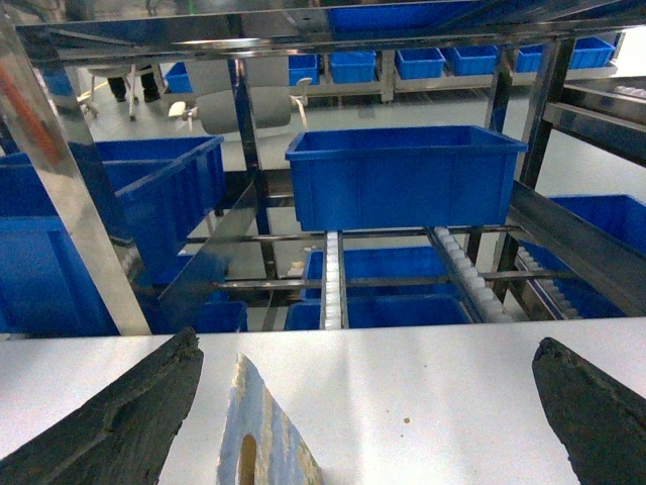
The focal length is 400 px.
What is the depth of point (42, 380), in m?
0.414
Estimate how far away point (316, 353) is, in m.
0.423
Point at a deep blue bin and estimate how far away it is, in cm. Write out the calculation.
Pixel: (353, 189)
Endpoints: (293, 181), (513, 173)
Apparent size = sqrt((513 - 293)**2 + (181 - 173)**2) = 220 px
True size ~ 43.8 cm
Distance = focal length * true size / apparent size = 400 * 43.8 / 220 = 79.6 cm
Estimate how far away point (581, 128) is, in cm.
82.0
